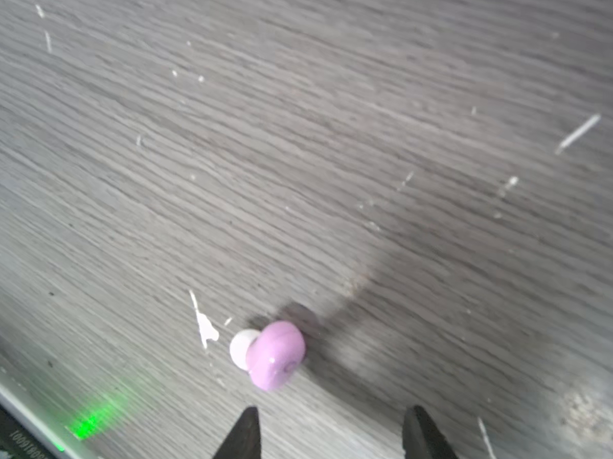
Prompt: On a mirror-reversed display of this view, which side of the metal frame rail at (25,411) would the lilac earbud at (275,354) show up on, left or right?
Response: left

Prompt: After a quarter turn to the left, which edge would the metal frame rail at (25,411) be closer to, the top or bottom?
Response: bottom

